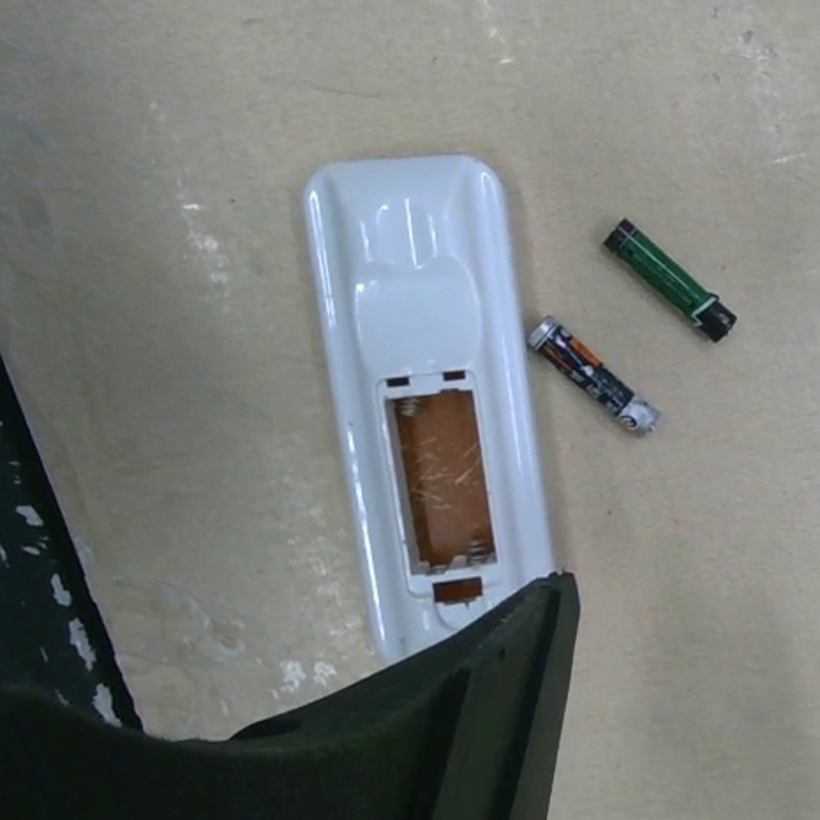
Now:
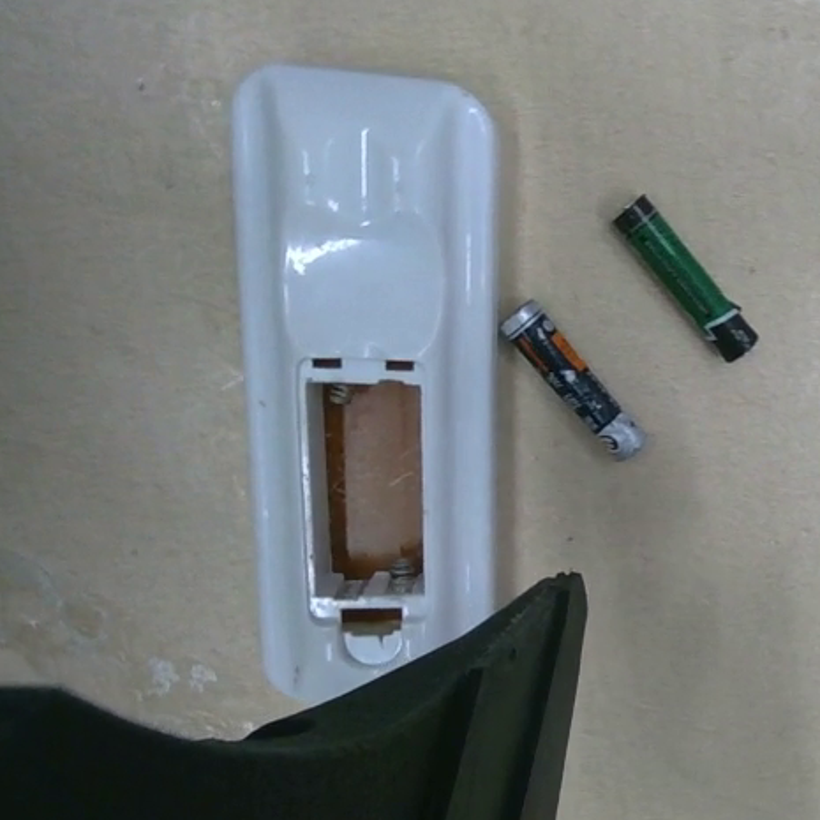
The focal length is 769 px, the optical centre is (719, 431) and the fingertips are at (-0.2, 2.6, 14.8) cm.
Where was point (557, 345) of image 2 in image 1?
[575, 348]
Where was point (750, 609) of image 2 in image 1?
[772, 554]
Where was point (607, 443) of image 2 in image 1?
[627, 422]
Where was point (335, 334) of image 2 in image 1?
[401, 358]
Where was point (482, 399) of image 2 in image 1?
[522, 399]
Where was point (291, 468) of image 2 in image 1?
[380, 472]
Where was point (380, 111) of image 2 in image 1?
[413, 185]
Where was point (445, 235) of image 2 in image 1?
[476, 271]
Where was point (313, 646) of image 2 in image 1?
[412, 618]
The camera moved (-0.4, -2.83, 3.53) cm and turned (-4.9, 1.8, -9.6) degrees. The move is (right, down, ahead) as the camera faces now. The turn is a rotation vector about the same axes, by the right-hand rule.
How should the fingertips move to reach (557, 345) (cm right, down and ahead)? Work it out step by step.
In image 1: (575, 348)
Lens distortion: small
Corrected for the turn = (575, 348) rotated by (4.9, -1.8, 9.6) degrees = (569, 255)
Shift in y = 255 - 345 = -90 px
Pixels from centre = 255 - 431 = -176 px
Depth = (focal length * move down - pixels from centre * move ahead) / shift = (769 * (-2.83) - (-176) * 3.53) / (-90) = (-2176.27 - (-621.28)) / (-90) = -1554.99 / (-90) = 17.3 cm
Right of the camera = (x - centre x) * depth / focal length = (557 - 719) * 17.3 / 769 = -3.6 cm
Down from the camera = (y - centre y) * depth / focal length = (345 - 431) * 17.3 / 769 = -1.9 cm
Offset = (right, down, depth) - fingertips = (-3.6, -1.9, 17.3) - (-0.2, 2.6, 14.8) = (-3.4, -4.5, 2.5) cm
Is that point where the fingertips would close? no
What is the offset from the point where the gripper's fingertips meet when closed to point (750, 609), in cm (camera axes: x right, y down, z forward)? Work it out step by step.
In image 1: (772, 554)
Lens distortion: small
Corrected for the turn = (772, 554) rotated by (4.9, -1.8, 9.6) degrees = (732, 492)
Shift in y = 492 - 609 = -117 px
Pixels from centre = 492 - 431 = 61 px
Depth = (focal length * move down - pixels from centre * move ahead) / shift = (769 * (-2.83) - 61 * 3.53) / (-117) = (-2176.27 - 215.33) / (-117) = -2391.6 / (-117) = 20.4 cm
Right of the camera = (x - centre x) * depth / focal length = (750 - 719) * 20.4 / 769 = 0.8 cm
Down from the camera = (y - centre y) * depth / focal length = (609 - 431) * 20.4 / 769 = 4.7 cm
Offset = (right, down, depth) - fingertips = (0.8, 4.7, 20.4) - (-0.2, 2.6, 14.8) = (1.0, 2.1, 5.6) cm
Is that point where the fingertips would close? no
